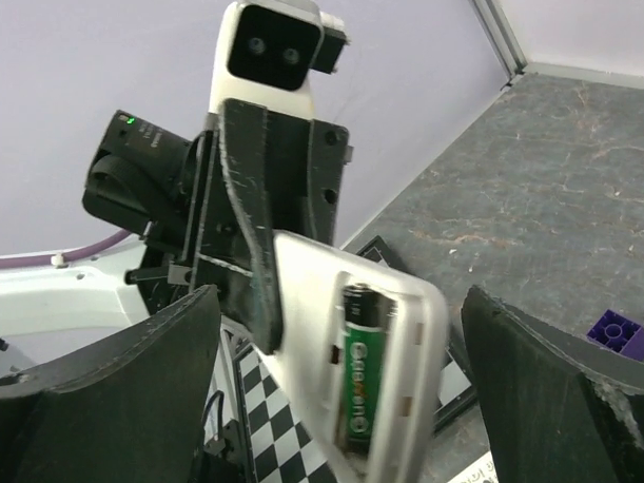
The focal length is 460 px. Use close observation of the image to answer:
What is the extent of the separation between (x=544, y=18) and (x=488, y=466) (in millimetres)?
633

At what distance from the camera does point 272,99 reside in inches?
9.64

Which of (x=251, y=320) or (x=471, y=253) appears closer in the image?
(x=251, y=320)

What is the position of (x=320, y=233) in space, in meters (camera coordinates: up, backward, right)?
(0.004, -0.208, 0.000)

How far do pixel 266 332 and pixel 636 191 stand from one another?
1.625 ft

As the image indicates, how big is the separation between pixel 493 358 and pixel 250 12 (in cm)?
18.6

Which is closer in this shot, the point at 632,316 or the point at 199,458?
the point at 632,316

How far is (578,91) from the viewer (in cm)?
63.8

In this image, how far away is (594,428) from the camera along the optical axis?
0.218ft

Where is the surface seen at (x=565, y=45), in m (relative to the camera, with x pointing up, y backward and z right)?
(0.300, -0.675, 0.373)

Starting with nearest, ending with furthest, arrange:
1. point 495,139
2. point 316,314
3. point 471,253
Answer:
point 316,314 → point 471,253 → point 495,139

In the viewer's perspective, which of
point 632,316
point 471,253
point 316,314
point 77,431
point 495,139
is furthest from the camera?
point 495,139

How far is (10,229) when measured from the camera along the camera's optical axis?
67.4cm

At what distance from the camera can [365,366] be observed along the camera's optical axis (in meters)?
0.109

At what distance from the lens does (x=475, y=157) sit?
2.288 feet

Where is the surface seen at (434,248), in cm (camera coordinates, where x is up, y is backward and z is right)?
(-1.0, -63.4, 15.9)

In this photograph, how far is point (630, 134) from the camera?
0.533 meters

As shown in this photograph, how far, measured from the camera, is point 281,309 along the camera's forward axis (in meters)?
0.164

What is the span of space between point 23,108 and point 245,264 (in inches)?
22.79

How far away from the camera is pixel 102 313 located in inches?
13.72

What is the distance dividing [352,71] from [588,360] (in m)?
0.715

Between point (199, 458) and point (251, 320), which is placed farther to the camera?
point (199, 458)

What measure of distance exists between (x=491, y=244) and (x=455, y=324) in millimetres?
118
